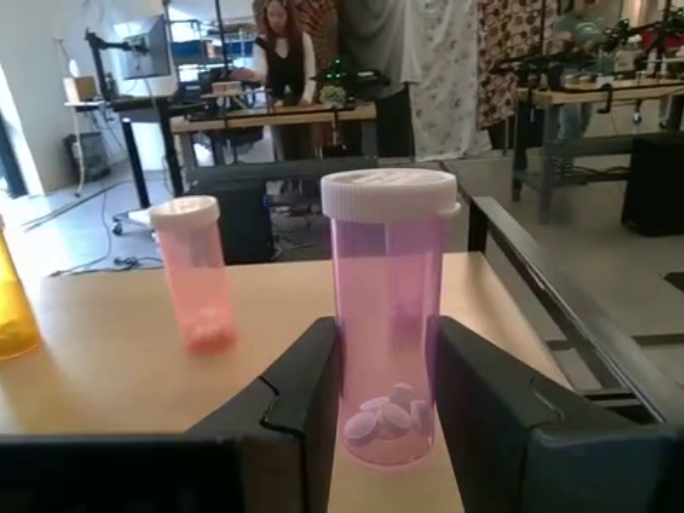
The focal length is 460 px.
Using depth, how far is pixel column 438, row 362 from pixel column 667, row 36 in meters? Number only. 4.44
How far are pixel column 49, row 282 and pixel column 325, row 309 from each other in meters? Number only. 0.17
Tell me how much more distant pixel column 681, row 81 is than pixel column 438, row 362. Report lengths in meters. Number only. 3.40
